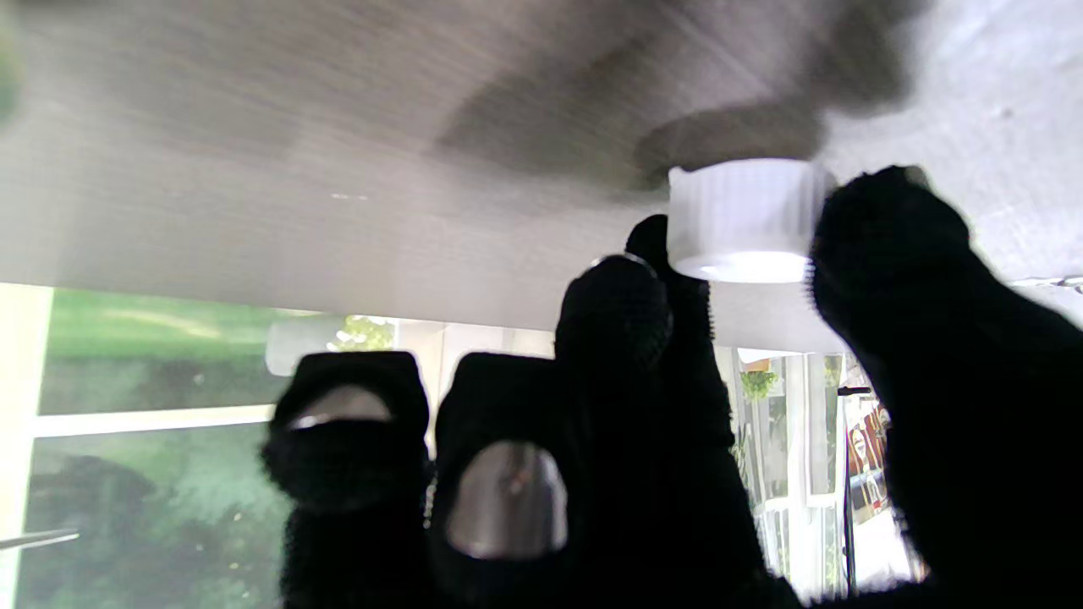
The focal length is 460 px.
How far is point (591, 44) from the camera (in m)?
0.056
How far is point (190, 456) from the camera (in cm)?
31.5
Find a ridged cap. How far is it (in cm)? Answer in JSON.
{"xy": [744, 222], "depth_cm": 7.9}
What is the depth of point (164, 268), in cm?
20.5
